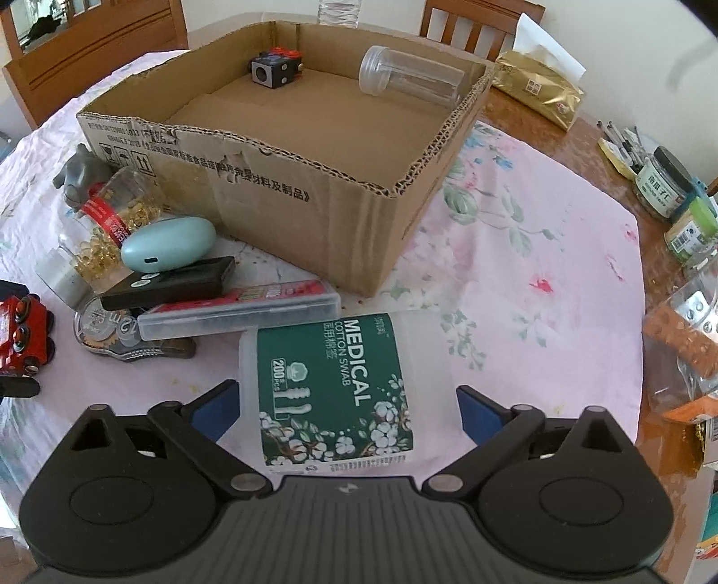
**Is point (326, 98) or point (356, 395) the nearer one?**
point (356, 395)

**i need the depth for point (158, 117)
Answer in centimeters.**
22.8

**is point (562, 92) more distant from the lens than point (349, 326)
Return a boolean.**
true

